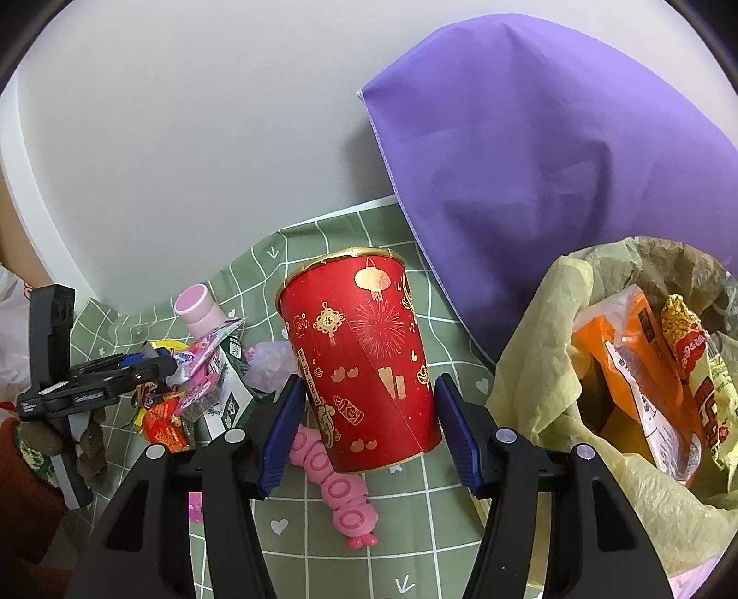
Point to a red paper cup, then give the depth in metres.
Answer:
[364, 360], 0.094 metres

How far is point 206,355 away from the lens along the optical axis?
0.231 metres

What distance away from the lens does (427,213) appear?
8.78 inches

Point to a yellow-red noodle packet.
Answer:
[692,355]

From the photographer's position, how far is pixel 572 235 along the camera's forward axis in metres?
0.191

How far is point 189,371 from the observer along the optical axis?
222 millimetres

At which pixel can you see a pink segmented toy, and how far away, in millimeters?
(341, 497), 158 millimeters

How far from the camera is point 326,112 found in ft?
0.724

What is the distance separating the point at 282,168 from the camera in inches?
10.01

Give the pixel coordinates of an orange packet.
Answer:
[627,355]

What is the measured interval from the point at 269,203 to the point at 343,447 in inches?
10.41

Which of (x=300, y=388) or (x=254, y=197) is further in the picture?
(x=254, y=197)

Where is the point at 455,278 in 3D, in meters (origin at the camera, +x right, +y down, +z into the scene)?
(0.067, -0.024, 0.232)

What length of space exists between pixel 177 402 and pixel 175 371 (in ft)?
0.102

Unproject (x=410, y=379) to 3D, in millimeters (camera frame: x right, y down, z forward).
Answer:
(13, 26, 98)

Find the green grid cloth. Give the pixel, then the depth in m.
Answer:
(415, 520), 0.146 m

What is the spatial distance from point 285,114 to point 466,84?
0.167 metres

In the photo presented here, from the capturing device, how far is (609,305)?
0.329ft

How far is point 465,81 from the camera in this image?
165mm

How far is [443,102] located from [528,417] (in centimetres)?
22.4

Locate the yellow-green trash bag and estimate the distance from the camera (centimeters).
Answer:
(544, 368), 10.8 centimeters

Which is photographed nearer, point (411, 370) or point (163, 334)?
point (411, 370)

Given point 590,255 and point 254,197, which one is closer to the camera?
point 590,255
